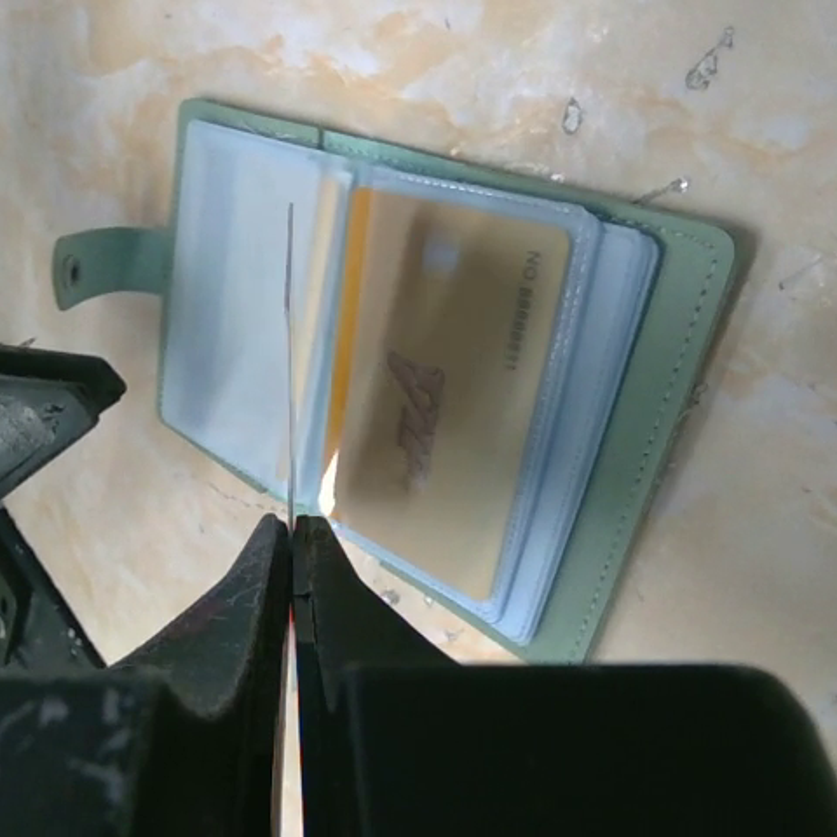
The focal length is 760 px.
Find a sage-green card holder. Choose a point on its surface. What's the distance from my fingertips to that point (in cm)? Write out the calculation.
Where the fingertips would meet: pixel (297, 527), depth ≈ 14.9 cm
Sage-green card holder: pixel (288, 187), depth ≈ 19.7 cm
Forward = object depth - fingertip depth = 19.7 - 14.9 = 4.8 cm
Right of the fingertips ≈ -0.4 cm
Down from the fingertips ≈ -8.2 cm
Straight-line distance = √(forward² + right² + down²) = √(4.8² + (-0.4)² + (-8.2)²) = 9.5 cm
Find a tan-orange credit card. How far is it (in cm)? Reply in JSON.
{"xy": [454, 269], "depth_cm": 15.9}
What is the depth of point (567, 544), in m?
0.160
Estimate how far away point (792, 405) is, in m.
0.131
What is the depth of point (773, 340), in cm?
13.1
